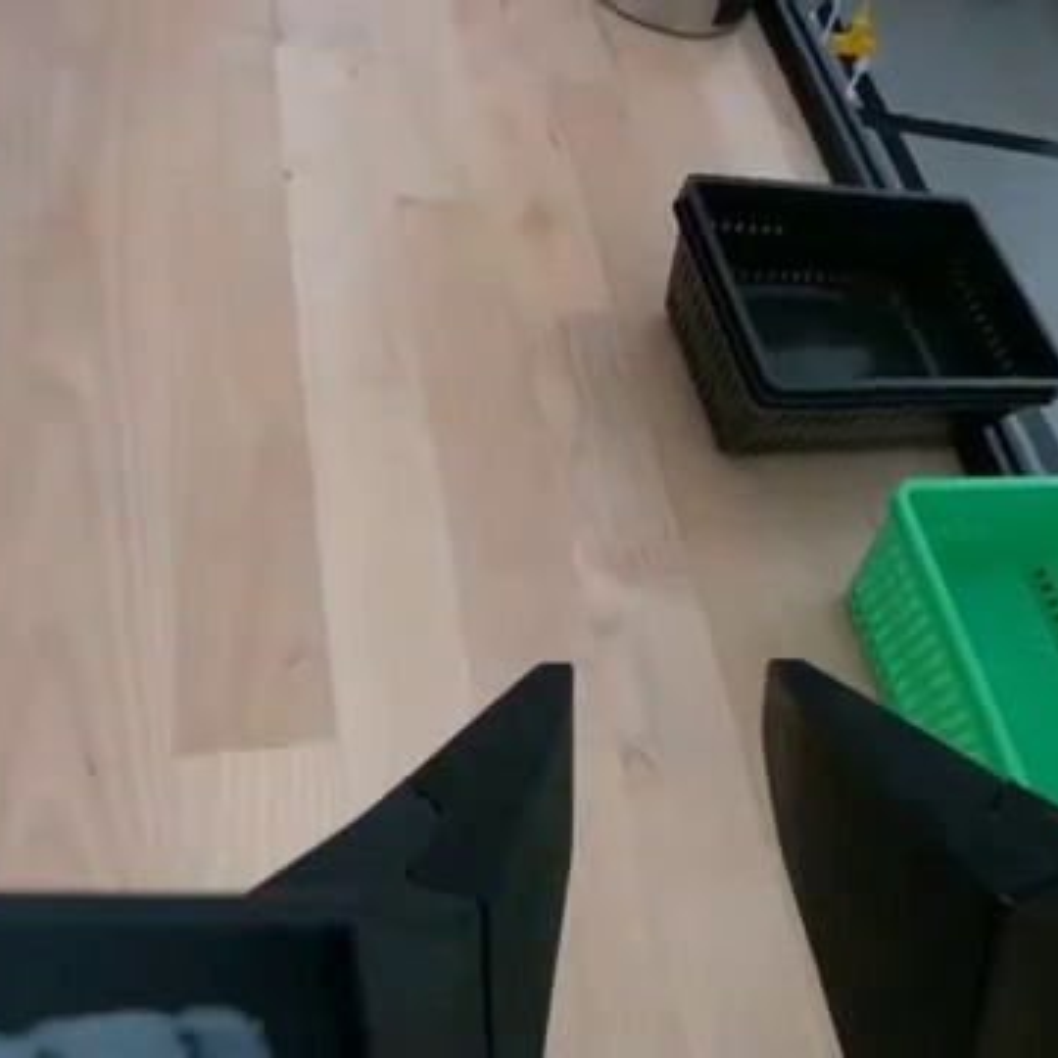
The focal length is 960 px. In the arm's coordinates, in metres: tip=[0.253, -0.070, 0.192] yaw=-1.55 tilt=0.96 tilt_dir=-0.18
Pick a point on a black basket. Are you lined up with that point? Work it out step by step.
Black basket: at (859, 333)
Where the gripper would land, going straight down: (413, 965)
Error right in the image ~ 0.188 m
Error up in the image ~ 0.290 m
Image right, in the arm's axes = (cos(yaw), sin(yaw)) = (cos(-1.55), sin(-1.55)) = (0.021, -1.000)
Image up, in the arm's axes = (-sin(yaw), cos(yaw)) = (1.000, 0.021)
Move = error right * image right + error up * image up = 0.188 * (0.021, -1.000) + 0.290 * (1.000, 0.021) = (0.294, -0.182) m
Goal = tip + move = (0.253, -0.070) + (0.294, -0.182) = (0.547, -0.252) m
Length of the move = sqrt(0.294**2 + (-0.182)**2) = 0.346 m
Lined up (within 0.02 m)? 0.346 >= 0.02, so no
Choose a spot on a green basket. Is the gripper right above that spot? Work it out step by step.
Green basket: at (1044, 659)
Where the gripper would land, going straight down: (413, 965)
Error right in the image ~ 0.246 m
Error up in the image ~ 0.124 m
Image right, in the arm's axes = (cos(yaw), sin(yaw)) = (cos(-1.55), sin(-1.55)) = (0.021, -1.000)
Image up, in the arm's axes = (-sin(yaw), cos(yaw)) = (1.000, 0.021)
Move = error right * image right + error up * image up = 0.246 * (0.021, -1.000) + 0.124 * (1.000, 0.021) = (0.129, -0.243) m
Goal = tip + move = (0.253, -0.070) + (0.129, -0.243) = (0.382, -0.313) m
Length of the move = sqrt(0.129**2 + (-0.243)**2) = 0.275 m
Lined up (within 0.02 m)? 0.275 >= 0.02, so no
